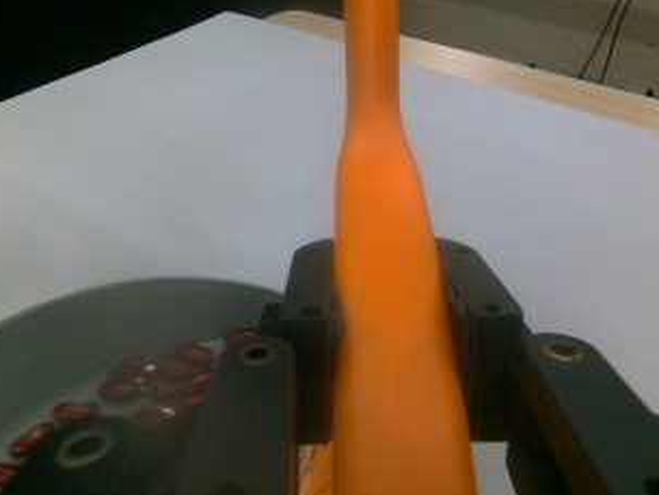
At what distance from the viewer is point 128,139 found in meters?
0.335

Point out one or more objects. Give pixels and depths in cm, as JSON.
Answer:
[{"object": "orange brush", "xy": [379, 208], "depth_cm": 11.7}]

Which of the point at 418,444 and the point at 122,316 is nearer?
the point at 418,444

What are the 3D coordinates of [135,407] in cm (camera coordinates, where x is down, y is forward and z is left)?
(6.3, 18.6, 7.7)

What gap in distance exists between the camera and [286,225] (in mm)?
263

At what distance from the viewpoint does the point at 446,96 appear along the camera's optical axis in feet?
1.196

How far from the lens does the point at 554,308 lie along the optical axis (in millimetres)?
215

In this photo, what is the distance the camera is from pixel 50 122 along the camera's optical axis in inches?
14.12

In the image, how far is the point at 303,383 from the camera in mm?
79

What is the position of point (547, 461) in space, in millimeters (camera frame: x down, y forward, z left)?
(30, 64, -30)

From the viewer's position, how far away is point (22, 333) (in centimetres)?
18.1

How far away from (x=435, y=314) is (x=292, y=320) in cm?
2.8

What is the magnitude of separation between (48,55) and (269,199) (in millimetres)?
538

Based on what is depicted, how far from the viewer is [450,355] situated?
3.26 inches

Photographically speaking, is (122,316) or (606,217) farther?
(606,217)

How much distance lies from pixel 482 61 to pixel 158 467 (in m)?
0.477

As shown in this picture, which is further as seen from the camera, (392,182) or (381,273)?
(392,182)

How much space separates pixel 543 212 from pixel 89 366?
240mm
